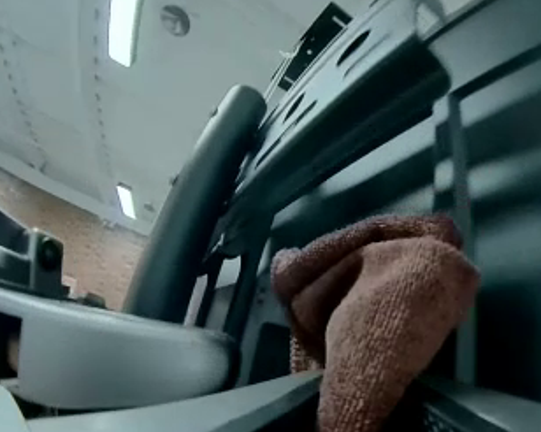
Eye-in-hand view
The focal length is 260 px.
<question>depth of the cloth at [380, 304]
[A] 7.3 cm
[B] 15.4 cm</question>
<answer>A</answer>
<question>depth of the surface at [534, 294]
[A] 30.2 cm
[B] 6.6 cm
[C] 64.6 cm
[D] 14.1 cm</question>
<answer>B</answer>
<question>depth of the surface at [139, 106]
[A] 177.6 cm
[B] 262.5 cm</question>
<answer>B</answer>
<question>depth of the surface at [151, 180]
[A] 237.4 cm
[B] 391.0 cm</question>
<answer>B</answer>
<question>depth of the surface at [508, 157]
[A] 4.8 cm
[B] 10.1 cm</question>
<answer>B</answer>
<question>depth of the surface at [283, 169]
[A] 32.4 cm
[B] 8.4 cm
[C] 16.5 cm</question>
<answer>C</answer>
